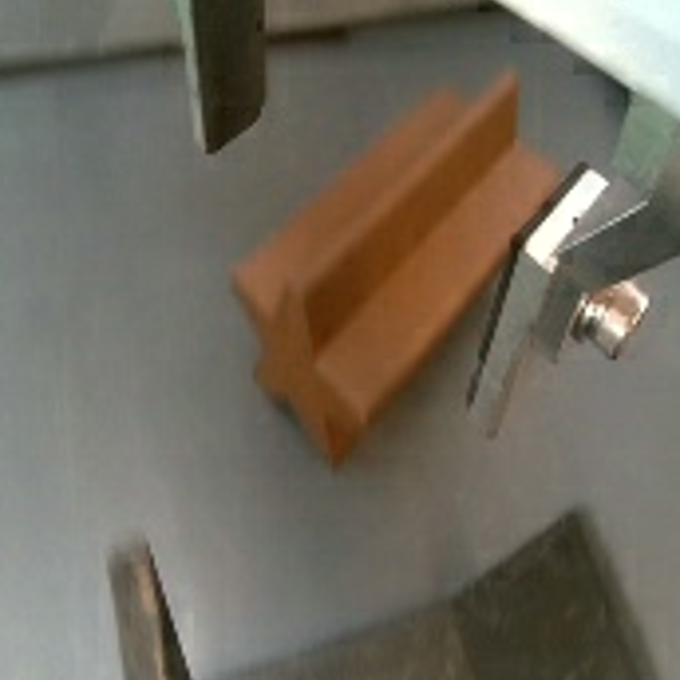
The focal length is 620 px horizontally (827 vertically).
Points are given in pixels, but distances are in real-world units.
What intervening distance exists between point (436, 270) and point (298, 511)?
0.07 metres

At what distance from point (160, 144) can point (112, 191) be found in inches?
1.05

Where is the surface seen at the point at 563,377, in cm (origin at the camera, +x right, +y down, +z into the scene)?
(7.6, 1.0, 21.6)

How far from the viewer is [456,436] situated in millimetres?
201

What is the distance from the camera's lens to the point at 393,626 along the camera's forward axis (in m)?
0.16

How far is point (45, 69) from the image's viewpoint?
267 mm

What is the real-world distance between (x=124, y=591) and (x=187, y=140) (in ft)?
0.61

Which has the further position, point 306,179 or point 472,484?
point 306,179

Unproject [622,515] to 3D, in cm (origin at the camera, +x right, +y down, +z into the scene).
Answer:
(8.7, 4.1, 19.3)

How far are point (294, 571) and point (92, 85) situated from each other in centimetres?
18.8

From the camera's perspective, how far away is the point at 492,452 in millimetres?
200

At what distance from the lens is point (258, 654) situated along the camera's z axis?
16.4 centimetres

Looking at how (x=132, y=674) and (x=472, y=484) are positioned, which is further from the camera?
(x=472, y=484)

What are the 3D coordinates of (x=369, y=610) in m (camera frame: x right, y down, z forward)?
(0.008, 0.057, 0.172)

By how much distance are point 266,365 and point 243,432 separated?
0.02 meters

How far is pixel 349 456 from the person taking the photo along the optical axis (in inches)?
7.65

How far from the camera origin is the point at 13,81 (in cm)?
26.4

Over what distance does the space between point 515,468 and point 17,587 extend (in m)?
0.15

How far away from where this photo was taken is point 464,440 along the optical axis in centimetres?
20.1

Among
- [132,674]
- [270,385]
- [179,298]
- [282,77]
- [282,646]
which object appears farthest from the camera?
[282,77]

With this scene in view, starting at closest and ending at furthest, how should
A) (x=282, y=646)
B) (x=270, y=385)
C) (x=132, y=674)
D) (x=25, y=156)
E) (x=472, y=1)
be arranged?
(x=132, y=674) → (x=282, y=646) → (x=270, y=385) → (x=25, y=156) → (x=472, y=1)

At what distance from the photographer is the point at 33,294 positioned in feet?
0.70

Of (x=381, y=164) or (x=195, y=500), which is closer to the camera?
(x=195, y=500)
